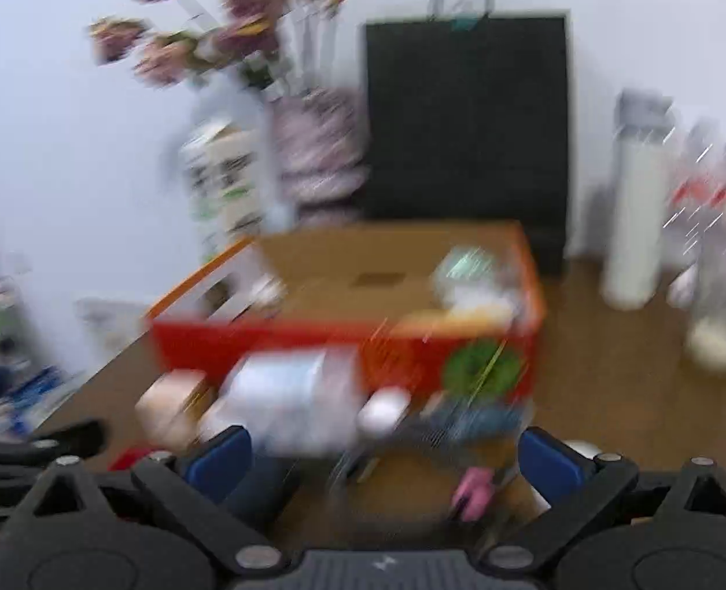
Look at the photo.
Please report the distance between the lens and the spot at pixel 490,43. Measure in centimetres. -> 40.6 cm
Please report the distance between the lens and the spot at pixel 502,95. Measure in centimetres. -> 42.4 cm
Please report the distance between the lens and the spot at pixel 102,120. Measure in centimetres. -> 77.3 cm
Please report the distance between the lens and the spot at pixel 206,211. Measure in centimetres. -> 52.2 cm
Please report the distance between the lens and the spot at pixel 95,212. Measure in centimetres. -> 89.8 cm
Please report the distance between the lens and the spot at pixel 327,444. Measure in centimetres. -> 26.2 cm
